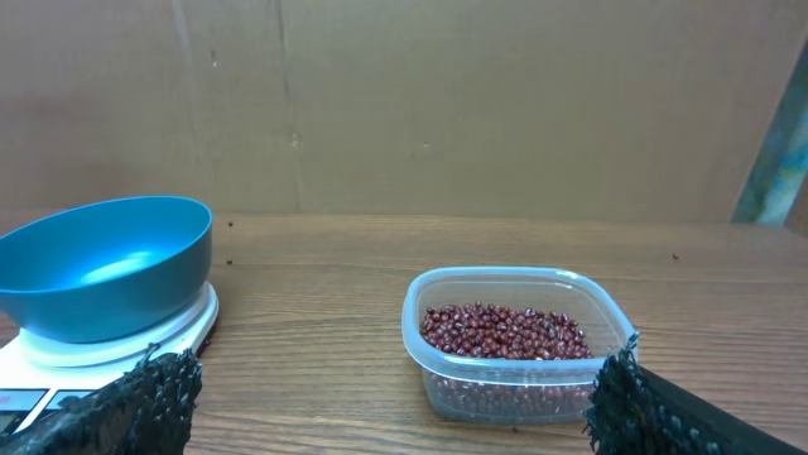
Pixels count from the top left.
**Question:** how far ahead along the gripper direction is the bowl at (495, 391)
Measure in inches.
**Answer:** 4.8 inches

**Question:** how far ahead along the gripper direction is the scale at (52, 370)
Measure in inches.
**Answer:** 6.3 inches

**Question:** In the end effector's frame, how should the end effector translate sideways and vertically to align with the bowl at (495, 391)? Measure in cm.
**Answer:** Right: 6.0 centimetres, down: 13.3 centimetres

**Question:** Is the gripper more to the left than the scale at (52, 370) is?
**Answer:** No

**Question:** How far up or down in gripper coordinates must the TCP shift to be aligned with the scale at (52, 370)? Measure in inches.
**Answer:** Down: 6.1 inches

